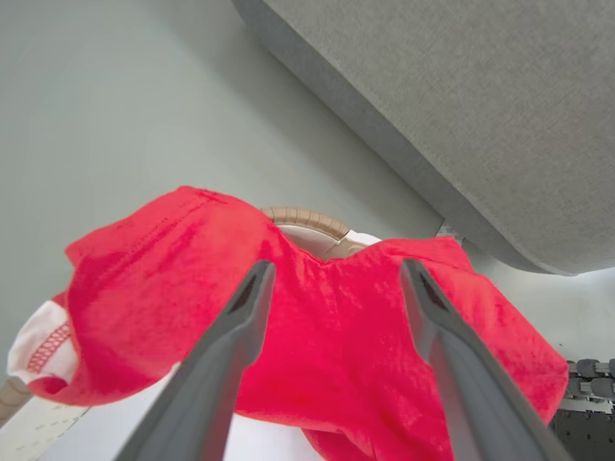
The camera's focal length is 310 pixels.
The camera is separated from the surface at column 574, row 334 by 44.9 cm.
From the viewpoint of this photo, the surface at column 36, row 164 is 31.7 cm away.
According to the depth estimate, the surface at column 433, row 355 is 7.6 cm from the camera.
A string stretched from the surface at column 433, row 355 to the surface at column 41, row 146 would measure 40.5 cm.
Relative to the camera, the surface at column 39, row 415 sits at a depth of 14.9 cm.
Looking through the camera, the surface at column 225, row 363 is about 7.1 cm away.
